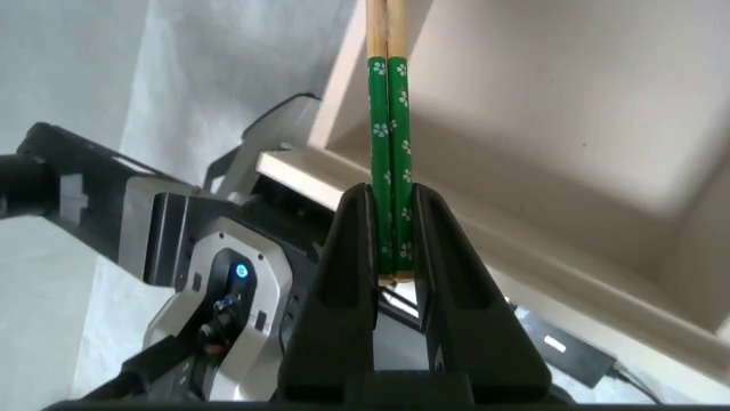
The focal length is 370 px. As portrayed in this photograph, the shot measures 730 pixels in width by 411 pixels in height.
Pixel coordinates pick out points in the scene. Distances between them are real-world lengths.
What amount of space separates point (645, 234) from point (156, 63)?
46.17 inches

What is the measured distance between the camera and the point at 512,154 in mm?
414

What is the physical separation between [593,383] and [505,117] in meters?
0.57

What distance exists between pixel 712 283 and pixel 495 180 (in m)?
0.21

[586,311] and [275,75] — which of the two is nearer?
[586,311]

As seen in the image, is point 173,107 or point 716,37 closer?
point 716,37

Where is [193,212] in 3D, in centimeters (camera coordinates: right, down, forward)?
(-11.1, 0.5, 24.3)

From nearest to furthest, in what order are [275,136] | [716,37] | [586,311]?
[586,311] → [716,37] → [275,136]

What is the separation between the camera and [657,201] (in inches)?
14.50

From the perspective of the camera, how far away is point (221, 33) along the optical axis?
3.071 ft

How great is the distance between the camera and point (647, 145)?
1.198 ft

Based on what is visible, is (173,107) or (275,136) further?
(173,107)

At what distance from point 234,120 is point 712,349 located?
39.17 inches

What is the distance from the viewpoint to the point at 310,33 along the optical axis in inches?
33.48

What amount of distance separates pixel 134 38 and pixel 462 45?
97.2 cm

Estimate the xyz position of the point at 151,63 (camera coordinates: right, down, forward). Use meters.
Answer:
(-0.601, -0.400, 1.046)

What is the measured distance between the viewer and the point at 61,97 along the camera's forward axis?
0.92 meters

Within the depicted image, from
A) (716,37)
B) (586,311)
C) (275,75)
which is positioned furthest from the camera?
(275,75)

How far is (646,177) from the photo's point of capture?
370mm

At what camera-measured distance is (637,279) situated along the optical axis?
1.158 ft

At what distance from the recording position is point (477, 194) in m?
0.43

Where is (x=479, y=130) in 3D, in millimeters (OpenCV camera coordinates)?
(132, -84, 423)

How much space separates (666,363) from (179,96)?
114.9 centimetres
